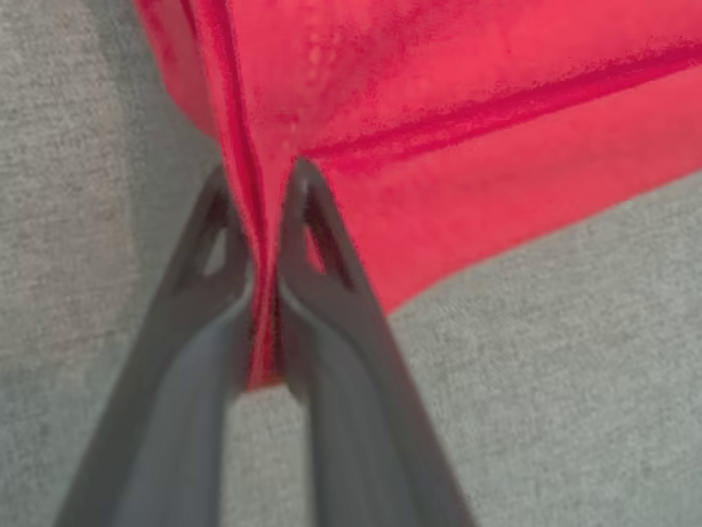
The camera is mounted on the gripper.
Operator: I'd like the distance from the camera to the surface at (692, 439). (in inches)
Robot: 8.0 in.
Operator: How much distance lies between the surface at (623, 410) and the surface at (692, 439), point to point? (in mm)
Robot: 26 mm.
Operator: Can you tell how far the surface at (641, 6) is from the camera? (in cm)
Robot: 18.3 cm.
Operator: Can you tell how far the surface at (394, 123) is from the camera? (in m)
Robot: 0.152 m.
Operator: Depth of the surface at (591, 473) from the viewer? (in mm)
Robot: 188 mm.
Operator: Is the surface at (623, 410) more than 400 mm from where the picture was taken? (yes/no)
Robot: No.
